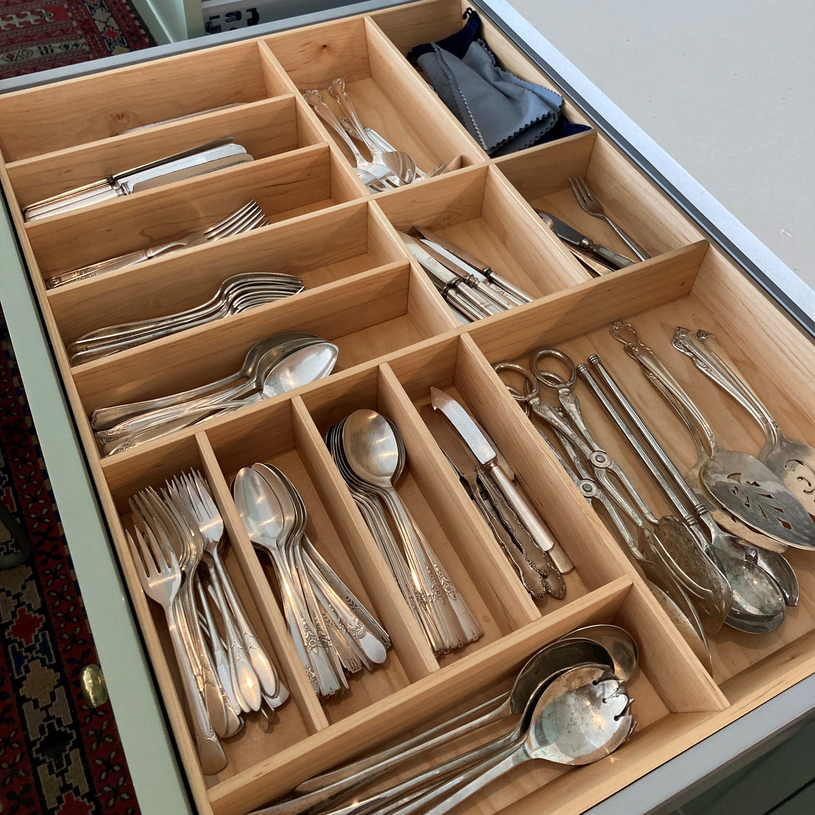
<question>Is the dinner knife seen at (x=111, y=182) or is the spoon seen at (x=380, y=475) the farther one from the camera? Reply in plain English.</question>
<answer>The dinner knife is the more distant one.</answer>
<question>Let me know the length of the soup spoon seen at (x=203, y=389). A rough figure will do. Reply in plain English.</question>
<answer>I'd say 7 inches.</answer>
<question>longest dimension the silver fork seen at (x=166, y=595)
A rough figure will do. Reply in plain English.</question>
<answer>That's around 6 inches.</answer>
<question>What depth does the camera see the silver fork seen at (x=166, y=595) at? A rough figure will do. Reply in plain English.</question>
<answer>Close to 27 inches.</answer>
